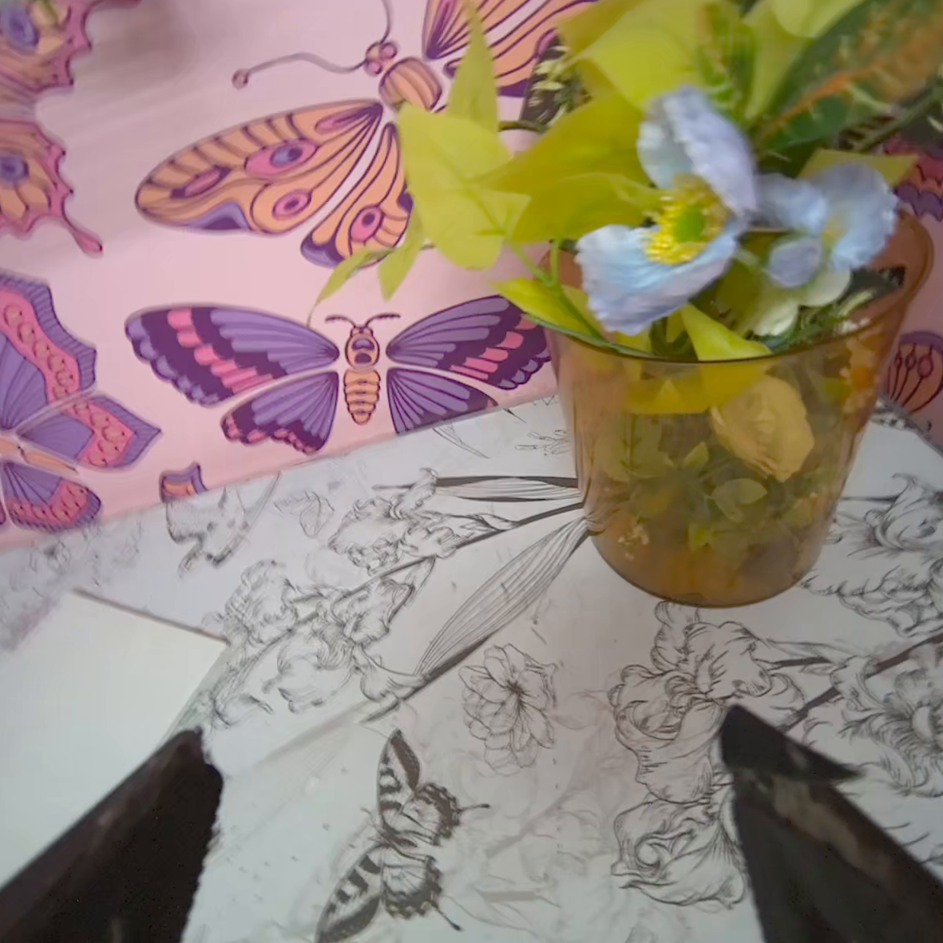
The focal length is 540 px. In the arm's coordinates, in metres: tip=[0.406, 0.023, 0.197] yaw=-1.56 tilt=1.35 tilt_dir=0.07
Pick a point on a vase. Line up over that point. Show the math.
Vase: pixel (710, 482)
Where the gripper would land: below the image
Offset right in the image ≈ 0.092 m
Offset up in the image ≈ 0.150 m
Image right, in the arm's axes = (cos(yaw), sin(yaw)) = (cos(-1.56), sin(-1.56)) = (0.011, -1.000)
Image up, in the arm's axes = (-sin(yaw), cos(yaw)) = (1.000, 0.011)
Move = offset right × image right + offset up × image up = 0.092 × (0.011, -1.000) + 0.150 × (1.000, 0.011) = (0.151, -0.090) m
New position = tip + move = (0.406, 0.023) + (0.151, -0.090) = (0.557, -0.067) m
Distance to move = √(0.151² + (-0.090)²) = 0.176 m
Lined up already (within 0.02 m)? 0.176 ≥ 0.02, so no
